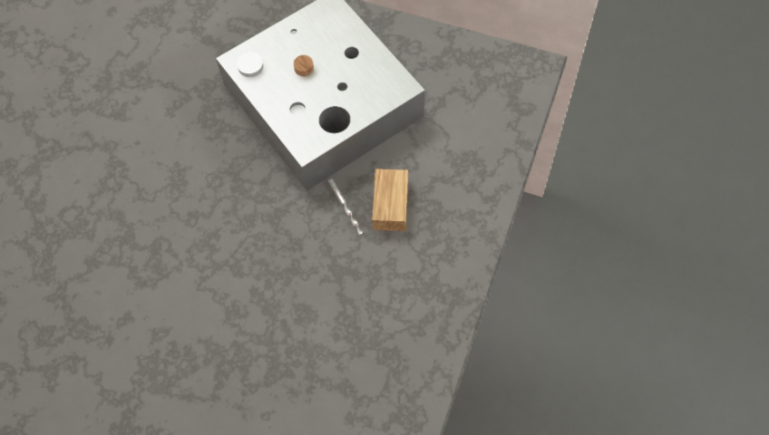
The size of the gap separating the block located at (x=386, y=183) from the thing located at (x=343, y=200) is 1.1 cm.
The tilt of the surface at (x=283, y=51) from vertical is 90 deg.
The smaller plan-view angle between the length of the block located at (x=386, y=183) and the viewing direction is 6 deg.
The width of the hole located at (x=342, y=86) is 1.2 cm.
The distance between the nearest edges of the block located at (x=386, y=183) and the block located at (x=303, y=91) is 3.6 cm.
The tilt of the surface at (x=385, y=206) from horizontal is 0 deg.
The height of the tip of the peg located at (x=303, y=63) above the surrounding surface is 1.0 cm.
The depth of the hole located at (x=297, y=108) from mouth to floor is 0.6 cm.
